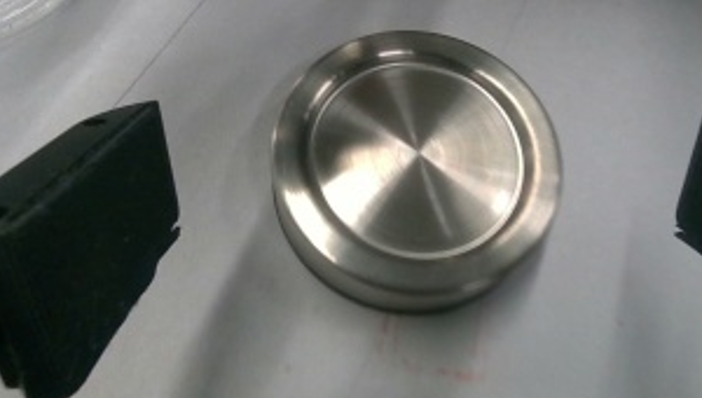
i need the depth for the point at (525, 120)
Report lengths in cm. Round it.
around 12 cm
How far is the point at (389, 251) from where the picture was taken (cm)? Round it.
around 11 cm
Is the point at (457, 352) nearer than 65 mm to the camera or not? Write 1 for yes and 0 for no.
0
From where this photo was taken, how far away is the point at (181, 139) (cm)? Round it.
around 14 cm
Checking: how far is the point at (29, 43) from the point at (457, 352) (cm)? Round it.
around 15 cm
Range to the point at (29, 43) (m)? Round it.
around 0.15 m
